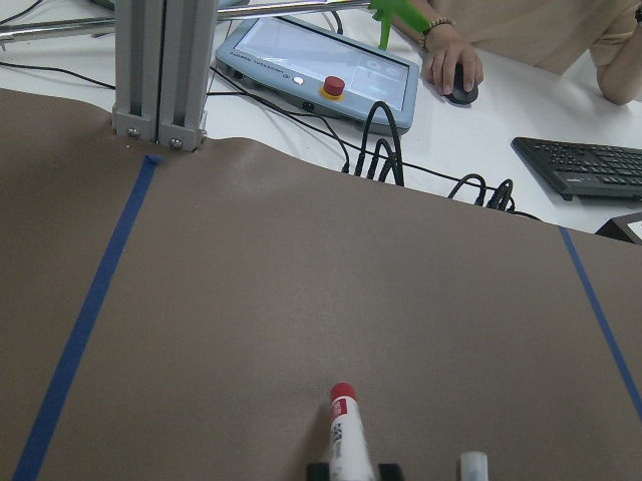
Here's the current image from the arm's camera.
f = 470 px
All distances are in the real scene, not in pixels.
The distance separating point x=398, y=100 and point x=385, y=274 is roughly 42.8 cm.
The camera is separated from point x=398, y=100 by 71.3 cm.
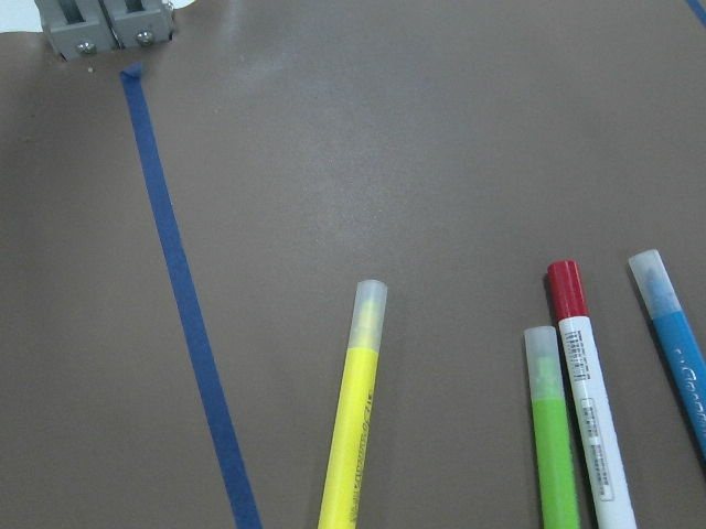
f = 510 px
The distance separating point x=38, y=460 and point x=332, y=81 is roughly 25.4 cm.
The camera is separated from point x=331, y=468 by 22.4 cm.
